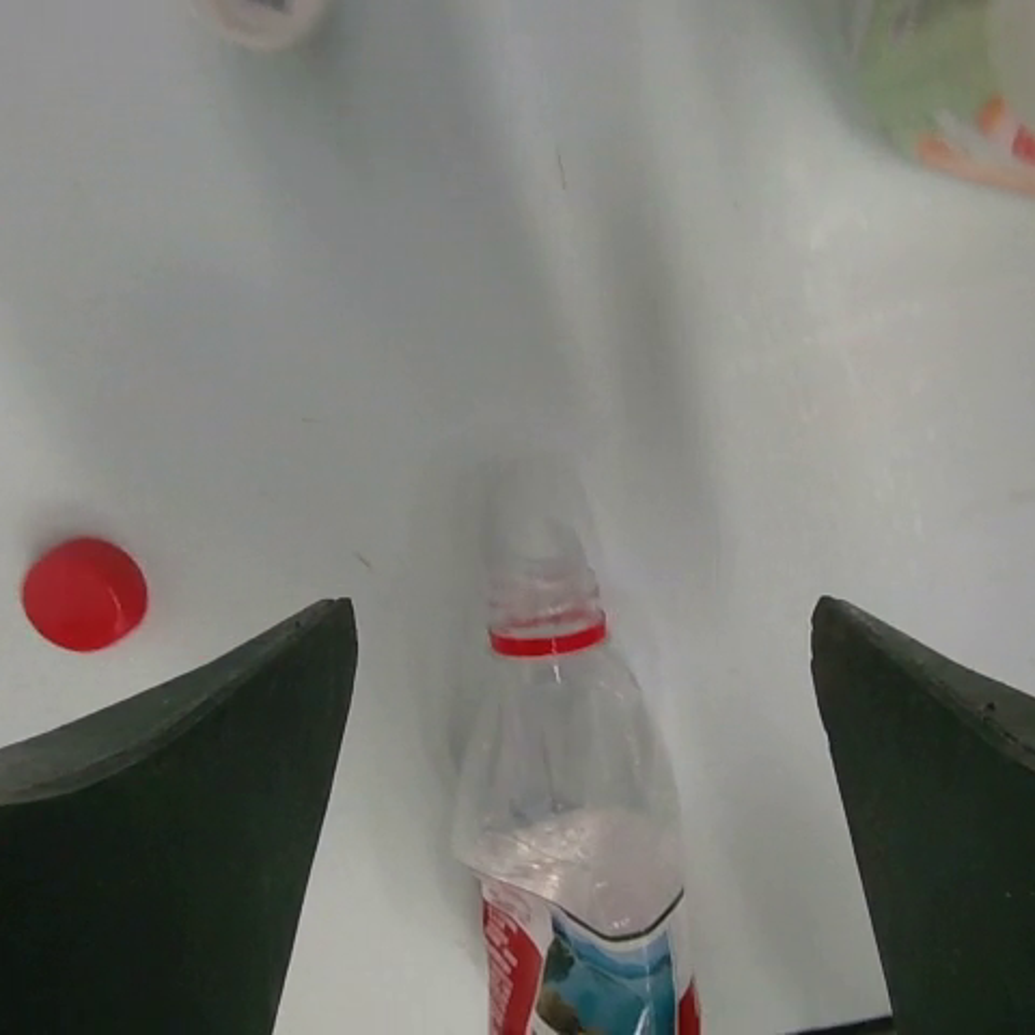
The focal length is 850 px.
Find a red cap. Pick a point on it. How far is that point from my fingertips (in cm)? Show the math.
Where the fingertips would meet: pixel (580, 618), depth ≈ 14.9 cm
Red cap: pixel (87, 591), depth ≈ 23.5 cm
Forward = object depth - fingertip depth = 23.5 - 14.9 = 8.6 cm
Right of the fingertips ≈ -14.0 cm
Down from the fingertips ≈ 0.3 cm
Total distance = √(forward² + right² + down²) = √(8.6² + (-14.0)² + 0.3²) = 16.4 cm
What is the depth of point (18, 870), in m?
0.063
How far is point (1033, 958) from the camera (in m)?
0.076
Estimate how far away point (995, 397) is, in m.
0.216
